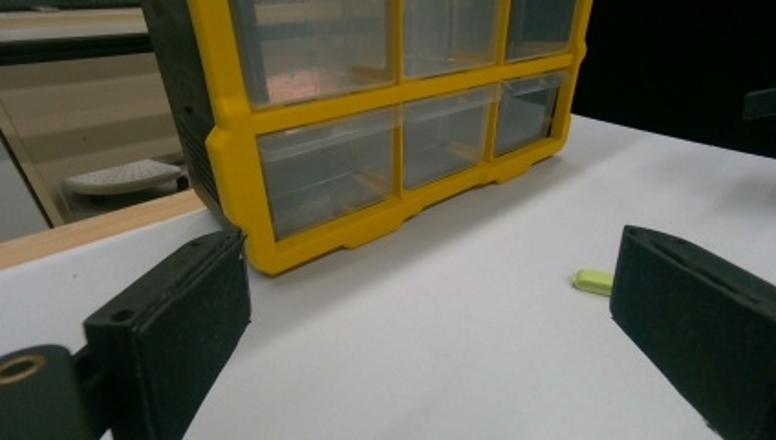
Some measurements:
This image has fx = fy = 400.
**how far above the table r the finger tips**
The drop is 12.5 centimetres.

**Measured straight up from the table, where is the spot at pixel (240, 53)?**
It's 15.5 centimetres up.

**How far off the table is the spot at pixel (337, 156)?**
Its height is 7.7 centimetres.

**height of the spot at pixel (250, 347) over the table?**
Its height is 0.0 centimetres.

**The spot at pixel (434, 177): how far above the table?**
Its height is 2.7 centimetres.

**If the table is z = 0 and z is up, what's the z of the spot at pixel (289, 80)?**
Its height is 13.6 centimetres.

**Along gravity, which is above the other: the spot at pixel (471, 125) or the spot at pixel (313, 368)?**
It's the spot at pixel (471, 125).

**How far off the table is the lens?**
The camera is at 19.0 centimetres.

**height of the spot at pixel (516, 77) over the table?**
Its height is 10.7 centimetres.

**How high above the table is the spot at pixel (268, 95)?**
It's 13.0 centimetres up.

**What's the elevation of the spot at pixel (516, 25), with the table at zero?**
It's 15.2 centimetres up.

